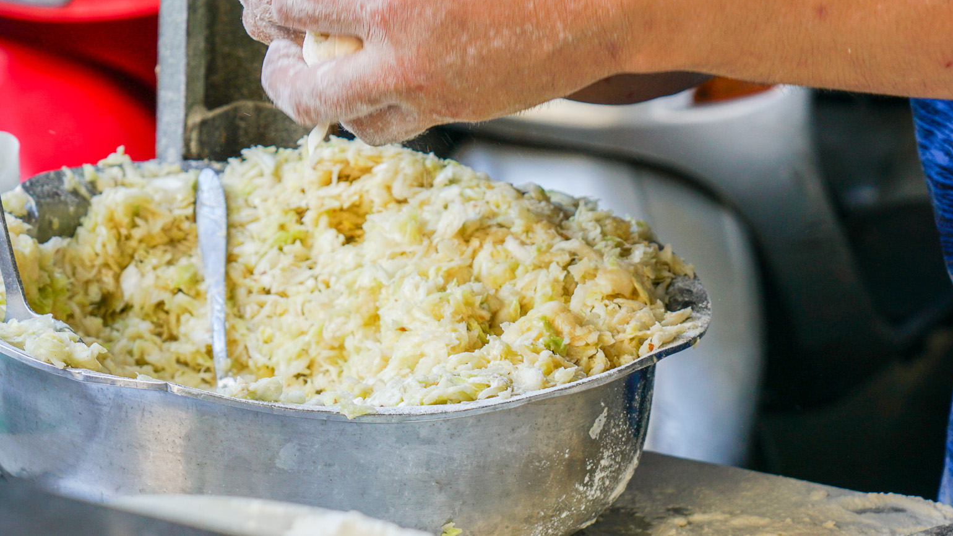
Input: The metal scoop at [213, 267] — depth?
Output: Maybe 62.6 centimetres.
